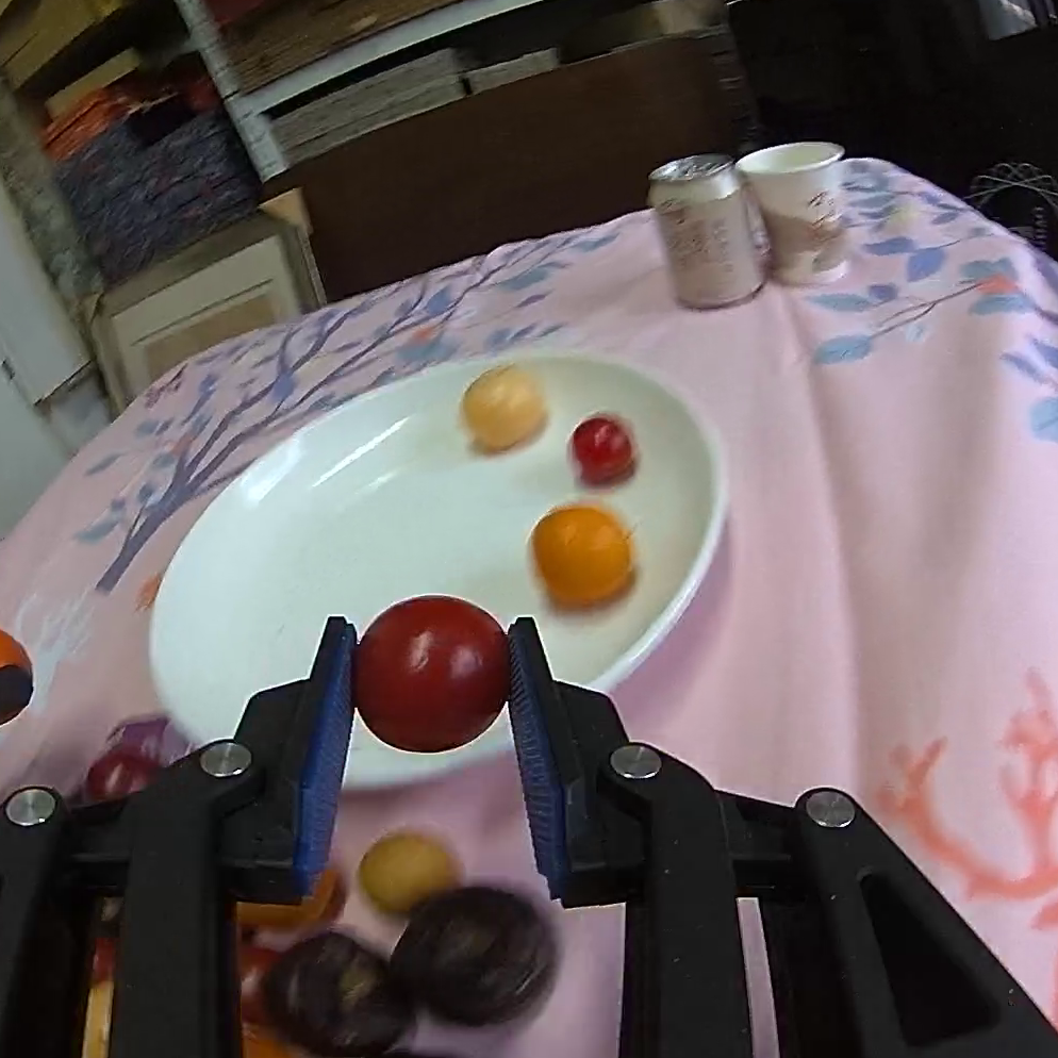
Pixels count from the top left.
1. To set a block down between the paper cup @ <792, 180> and the orange @ <579, 545> in the image, which side of the paper cup @ <792, 180> should it go on, left or right?
1) right
2) left
2)
2. If sunlight bounced off a mirror at the pale yellow fruit @ <408, 866> and landed on the drink can @ <715, 257>, which way in the frame would the reflected light travel, right or left?
1) right
2) left
1)
3. After mirroring the image left-to-right, would the drink can @ <715, 257> sit to the left or right of the pale yellow fruit @ <408, 866>?
1) right
2) left
2)
4. Cropping away the upper part of the picture bit by bit, which of the drink can @ <715, 257> or the pale yellow fruit @ <408, 866> is the last to remain?
1) the drink can
2) the pale yellow fruit
2)
5. Within the frame, could more equal-width items be lined up side by side to the right of the paper cup @ <792, 180> than to its left?
1) no
2) yes
1)
6. Would the paper cup @ <792, 180> need a longer hook than the pale yellow fruit @ <408, 866> to pull it in to the camera?
1) no
2) yes
2)
